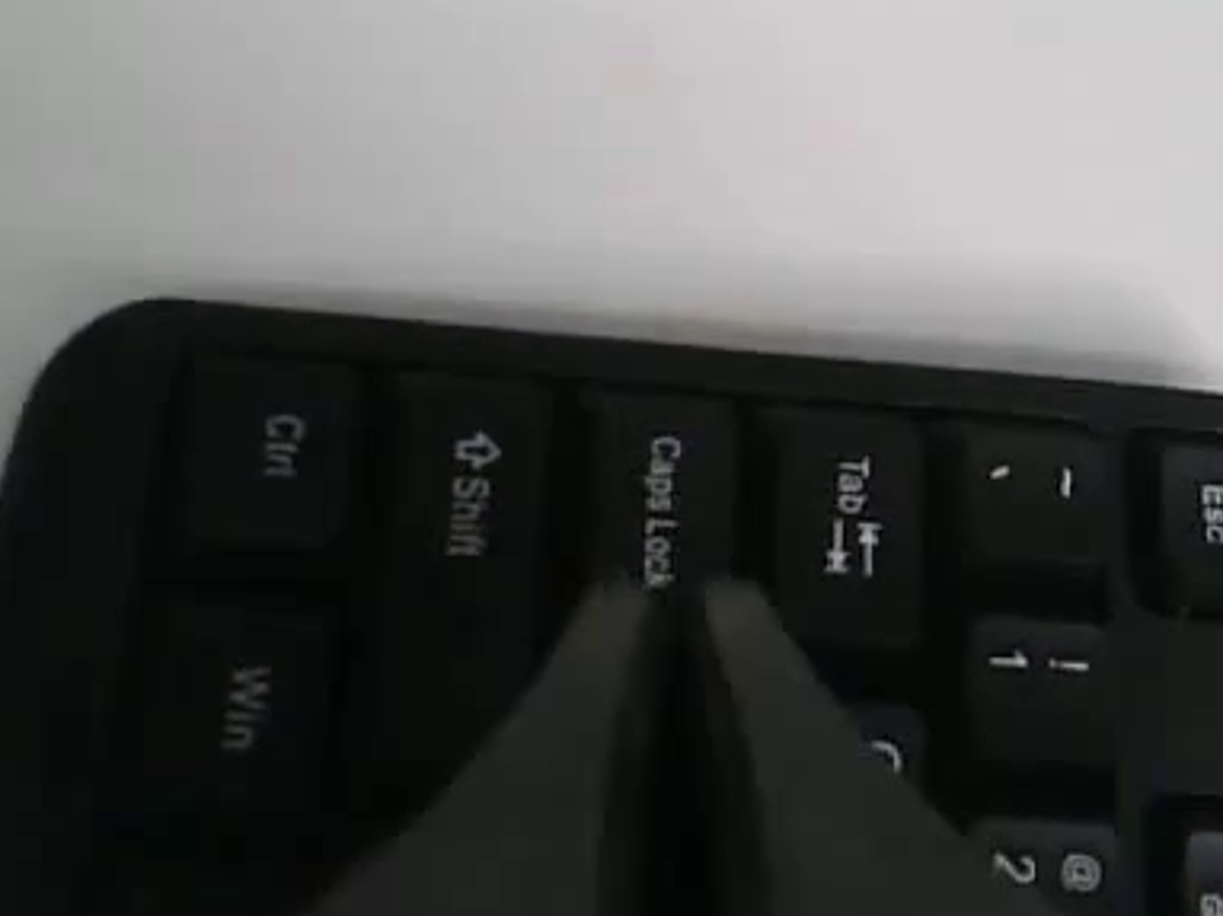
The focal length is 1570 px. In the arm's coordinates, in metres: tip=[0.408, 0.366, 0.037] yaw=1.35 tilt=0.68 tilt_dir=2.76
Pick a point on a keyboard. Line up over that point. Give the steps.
Keyboard: at (295, 544)
Spot straight below the gripper: (601, 794)
Error right in the image ≈ -0.032 m
Error up in the image ≈ 0.022 m
Image right, in the arm's axes = (cos(yaw), sin(yaw)) = (cos(1.35), sin(1.35)) = (0.219, 0.976)
Image up, in the arm's axes = (-sin(yaw), cos(yaw)) = (-0.976, 0.219)
Move = error right × image right + error up × image up = -0.032 × (0.219, 0.976) + 0.022 × (-0.976, 0.219) = (-0.028, -0.026) m
Goal = tip + move = (0.408, 0.366) + (-0.028, -0.026) = (0.380, 0.340) m
Distance to move = √((-0.028)² + (-0.026)²) = 0.038 m
Lined up before the move (within 0.02 m)? 0.038 ≥ 0.02, so no
